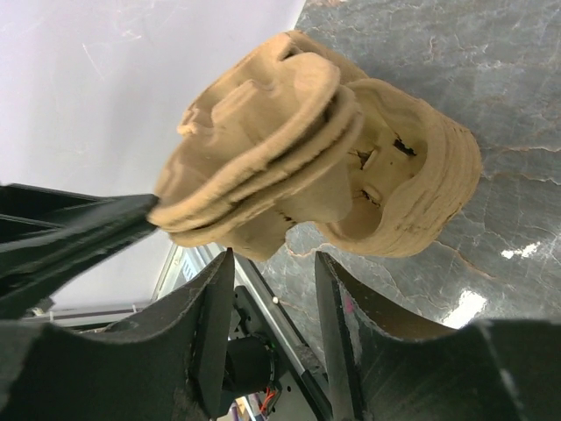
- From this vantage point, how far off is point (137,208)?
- 146 mm
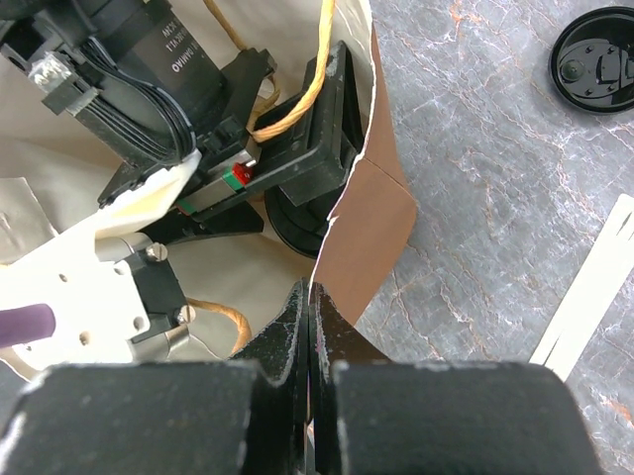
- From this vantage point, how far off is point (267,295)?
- 268 mm
